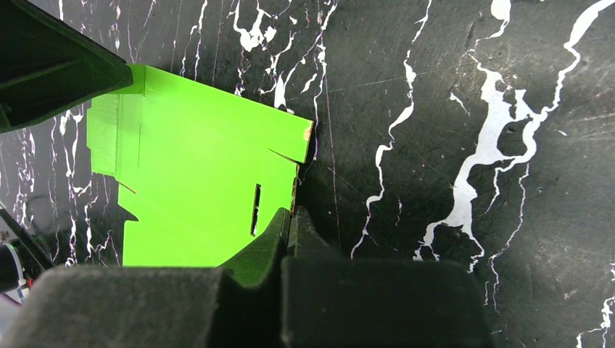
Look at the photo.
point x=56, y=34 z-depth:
16.4 cm.
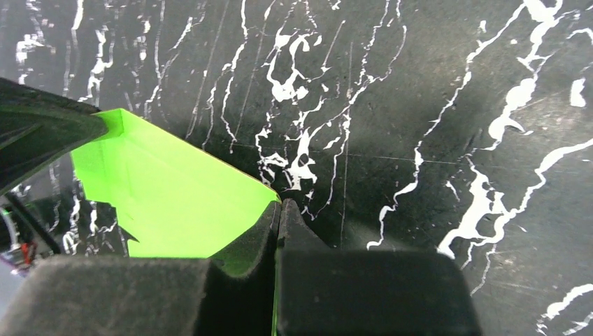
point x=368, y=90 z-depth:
16.5 cm.
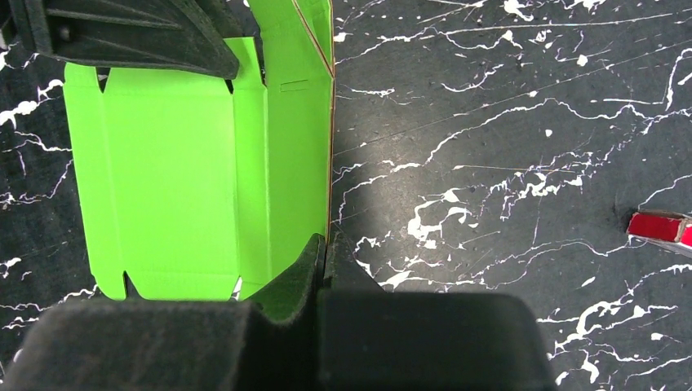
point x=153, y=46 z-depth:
16.5 cm.
